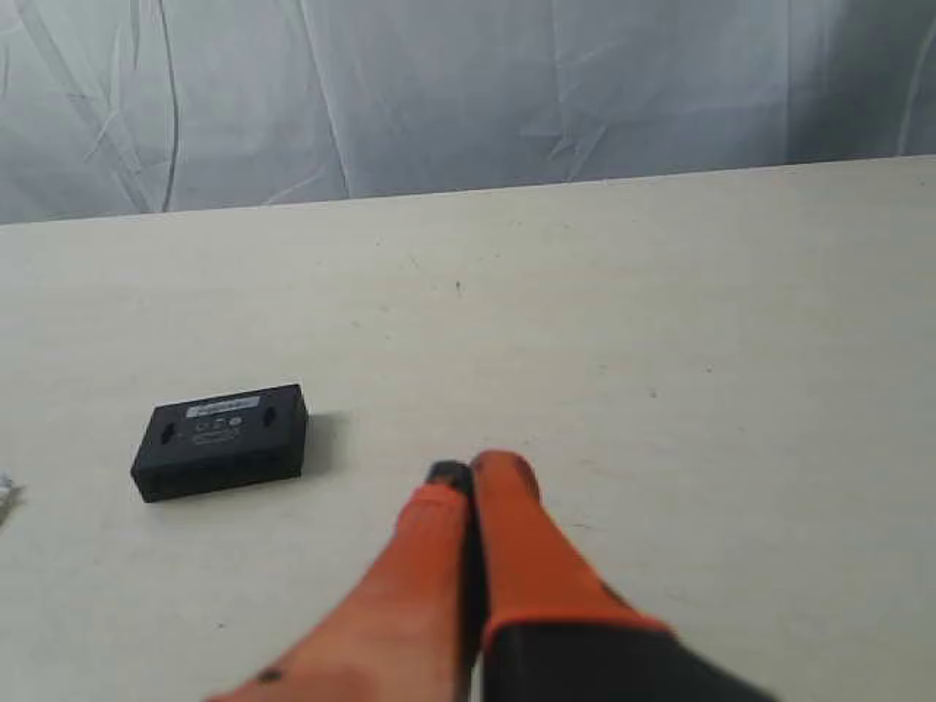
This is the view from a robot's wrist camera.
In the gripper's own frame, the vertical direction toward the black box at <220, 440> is down.
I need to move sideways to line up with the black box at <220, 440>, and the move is 0.130 meters to the left.
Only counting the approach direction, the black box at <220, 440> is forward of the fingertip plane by 0.240 meters.
